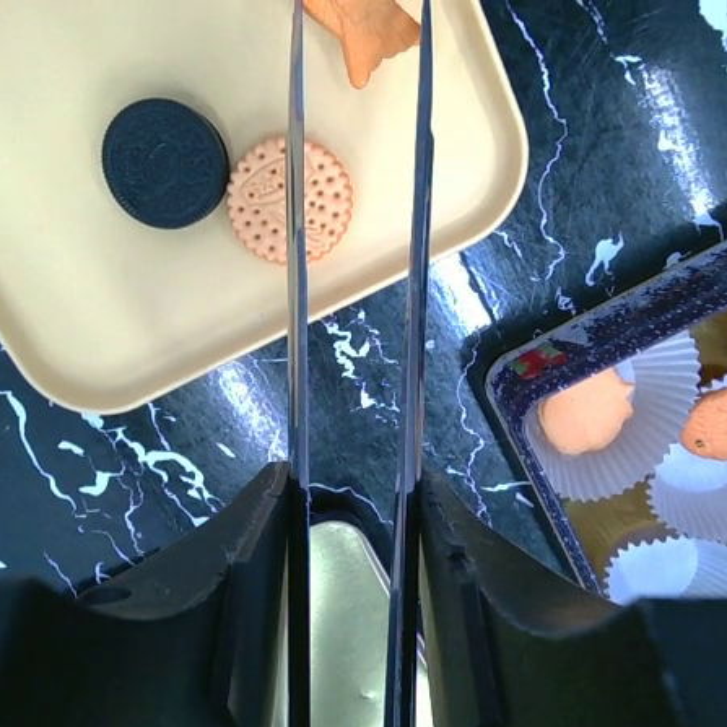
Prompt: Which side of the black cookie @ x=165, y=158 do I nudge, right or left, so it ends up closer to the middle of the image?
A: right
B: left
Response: B

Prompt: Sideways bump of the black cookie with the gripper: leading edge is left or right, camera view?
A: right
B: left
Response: B

